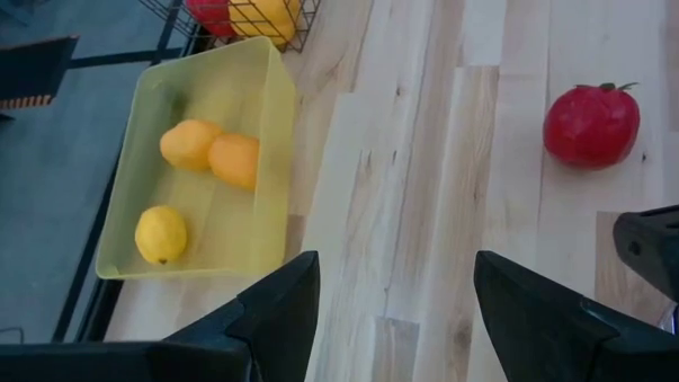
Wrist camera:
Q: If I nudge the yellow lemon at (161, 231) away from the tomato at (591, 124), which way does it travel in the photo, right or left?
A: left
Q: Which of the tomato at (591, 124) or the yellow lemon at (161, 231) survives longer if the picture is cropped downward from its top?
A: the yellow lemon
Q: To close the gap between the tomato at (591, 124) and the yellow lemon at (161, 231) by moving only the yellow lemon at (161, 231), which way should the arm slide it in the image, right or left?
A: right
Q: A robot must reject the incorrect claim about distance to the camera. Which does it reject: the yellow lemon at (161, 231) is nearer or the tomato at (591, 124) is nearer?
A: the yellow lemon is nearer
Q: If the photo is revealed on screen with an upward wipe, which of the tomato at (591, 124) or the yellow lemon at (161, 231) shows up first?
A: the yellow lemon
